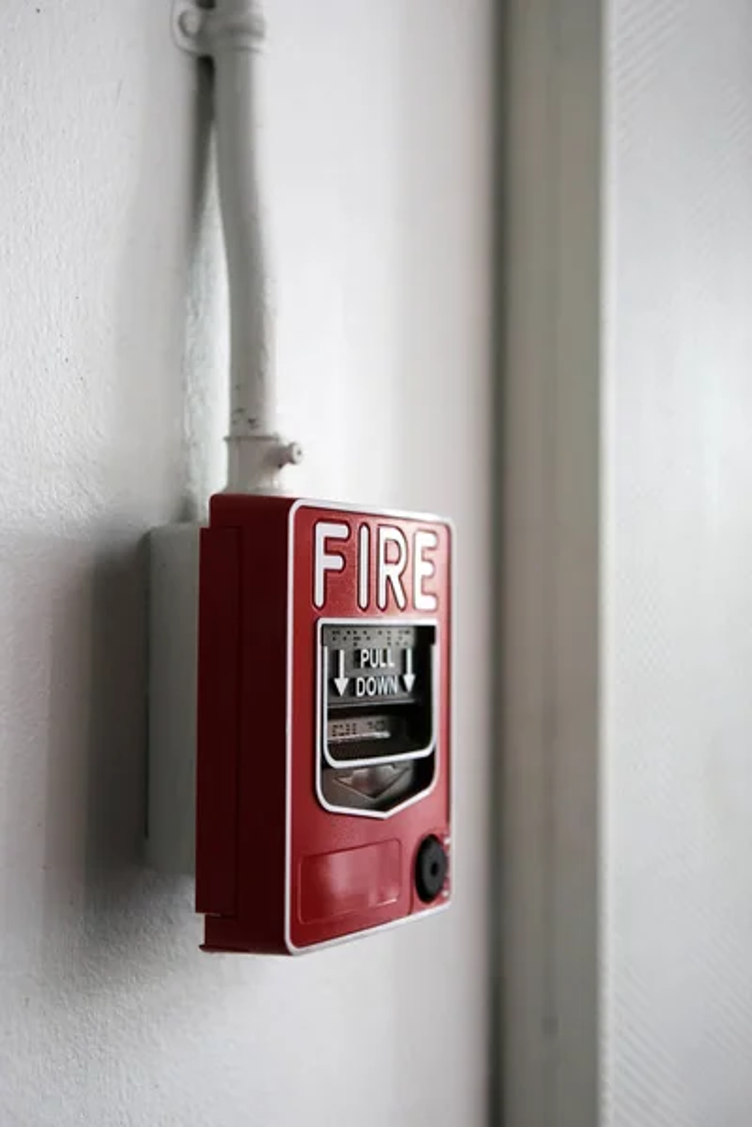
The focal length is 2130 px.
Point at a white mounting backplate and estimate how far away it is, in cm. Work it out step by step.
Position in the image: (173, 697)
Endpoints: (170, 870), (173, 524)
Span in pixels = √((173 − 170)² + (870 − 524)²) = 346 px
Physical span ≈ 11.2 cm
Depth = focal length × physical span ÷ span in pixels = 2130 × 11.2 ÷ 346 = 68.9 cm
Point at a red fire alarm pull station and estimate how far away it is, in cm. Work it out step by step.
Position in the image: (320, 724)
Endpoints: (316, 945), (328, 506)
Span in pixels = √((328 − 316)² + (945 − 506)²) = 439 px
Physical span ≈ 14.0 cm
Depth = focal length × physical span ÷ span in pixels = 2130 × 14.0 ÷ 439 = 67.9 cm
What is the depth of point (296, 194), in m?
0.78
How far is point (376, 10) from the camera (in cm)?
82.8
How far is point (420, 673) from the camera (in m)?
0.75
